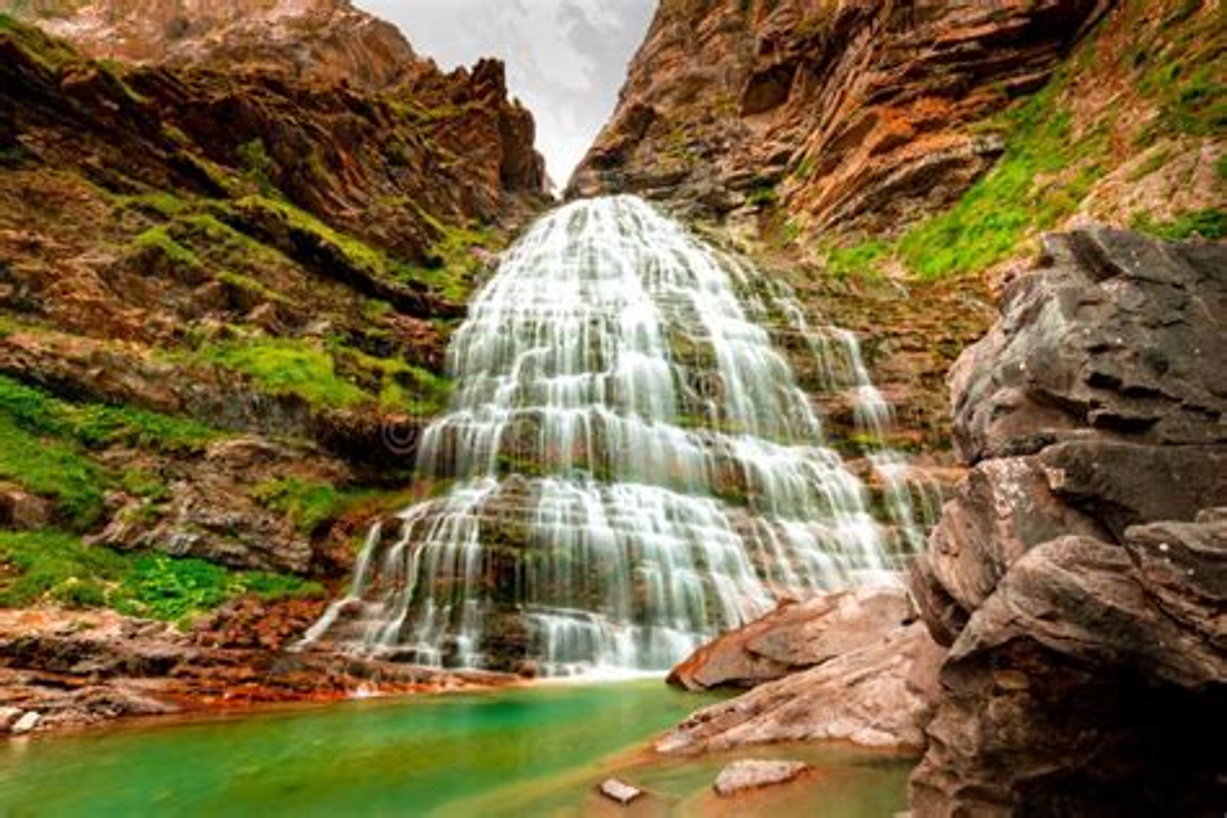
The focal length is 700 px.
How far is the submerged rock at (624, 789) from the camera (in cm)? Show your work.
Endpoints: (600, 783), (637, 798)
True size ≈ 31.9 cm
Apparent size = √((637 − 600)² + (798 − 783)²) = 40 px
Depth = focal length × true size / apparent size = 700 × 31.9 / 40 = 558.2 cm
